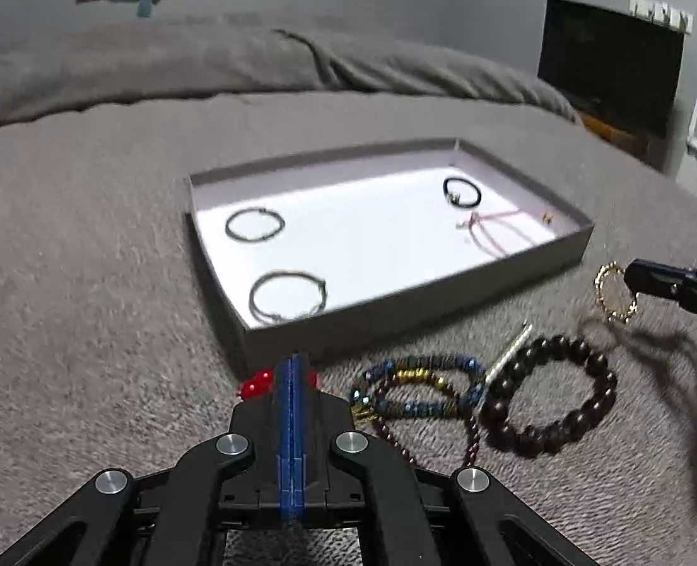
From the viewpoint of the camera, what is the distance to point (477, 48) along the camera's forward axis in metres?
1.922

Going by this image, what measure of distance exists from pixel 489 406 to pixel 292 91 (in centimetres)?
67.2

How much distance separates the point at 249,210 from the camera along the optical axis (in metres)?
0.311

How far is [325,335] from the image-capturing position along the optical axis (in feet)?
0.611

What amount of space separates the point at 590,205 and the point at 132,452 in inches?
19.73

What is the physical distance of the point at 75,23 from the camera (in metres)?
1.337

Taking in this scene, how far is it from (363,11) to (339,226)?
7.765 ft

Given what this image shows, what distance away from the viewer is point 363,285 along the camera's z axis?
0.250 meters

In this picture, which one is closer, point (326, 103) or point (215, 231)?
point (215, 231)

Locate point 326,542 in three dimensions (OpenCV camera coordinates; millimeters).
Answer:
(-5, 94, 119)

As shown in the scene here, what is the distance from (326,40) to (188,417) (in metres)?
0.767

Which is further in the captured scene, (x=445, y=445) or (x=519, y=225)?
(x=519, y=225)

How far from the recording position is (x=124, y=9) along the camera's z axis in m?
1.432

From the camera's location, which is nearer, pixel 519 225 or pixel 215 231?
pixel 215 231

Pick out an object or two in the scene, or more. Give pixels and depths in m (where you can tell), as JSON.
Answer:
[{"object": "gold chain bracelet", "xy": [616, 291]}, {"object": "grey tray", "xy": [418, 309], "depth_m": 0.209}]

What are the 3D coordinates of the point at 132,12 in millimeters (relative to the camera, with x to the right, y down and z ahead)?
(-1096, -1459, 1460)

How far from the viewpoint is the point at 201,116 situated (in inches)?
20.42

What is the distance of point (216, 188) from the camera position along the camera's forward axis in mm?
305
